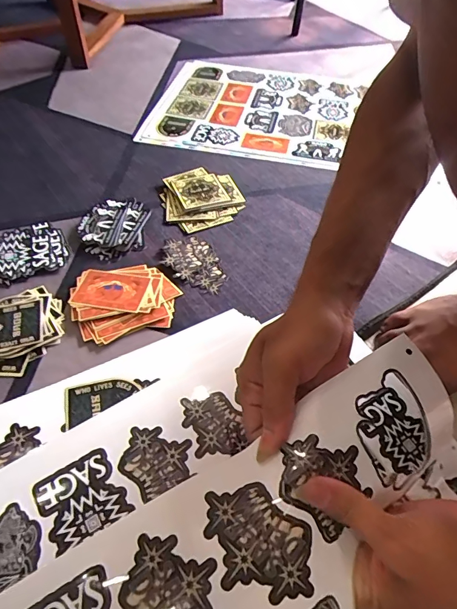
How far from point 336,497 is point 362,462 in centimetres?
3.2

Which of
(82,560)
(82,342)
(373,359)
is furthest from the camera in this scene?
(82,342)

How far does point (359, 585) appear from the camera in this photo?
9.16 inches

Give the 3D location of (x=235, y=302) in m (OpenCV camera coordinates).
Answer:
(0.008, -0.002, 0.457)

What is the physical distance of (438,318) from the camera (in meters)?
0.41

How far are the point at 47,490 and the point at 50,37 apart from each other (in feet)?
3.11

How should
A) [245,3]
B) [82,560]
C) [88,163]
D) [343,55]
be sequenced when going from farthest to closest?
[245,3], [343,55], [88,163], [82,560]

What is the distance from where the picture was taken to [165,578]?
23.2 cm

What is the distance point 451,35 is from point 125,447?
0.33 m

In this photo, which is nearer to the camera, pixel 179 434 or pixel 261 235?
pixel 179 434

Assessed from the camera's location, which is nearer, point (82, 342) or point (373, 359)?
point (373, 359)

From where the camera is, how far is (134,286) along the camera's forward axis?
45.1 cm

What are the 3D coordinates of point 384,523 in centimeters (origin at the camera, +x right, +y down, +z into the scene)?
(8.7, 12.3, 22.4)

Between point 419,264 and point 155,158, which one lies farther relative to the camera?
point 155,158

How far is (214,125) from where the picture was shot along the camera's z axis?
2.241ft

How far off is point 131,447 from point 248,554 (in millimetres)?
133

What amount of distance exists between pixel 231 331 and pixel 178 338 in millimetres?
55

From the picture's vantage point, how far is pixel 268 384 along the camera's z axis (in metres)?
0.28

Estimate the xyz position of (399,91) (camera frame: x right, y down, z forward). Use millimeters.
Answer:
(143, -178, 336)

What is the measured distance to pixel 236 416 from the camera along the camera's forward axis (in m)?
0.34

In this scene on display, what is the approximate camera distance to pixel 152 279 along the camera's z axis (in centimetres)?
46.0

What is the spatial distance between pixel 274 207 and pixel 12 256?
34.0 cm

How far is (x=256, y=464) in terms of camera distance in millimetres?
265
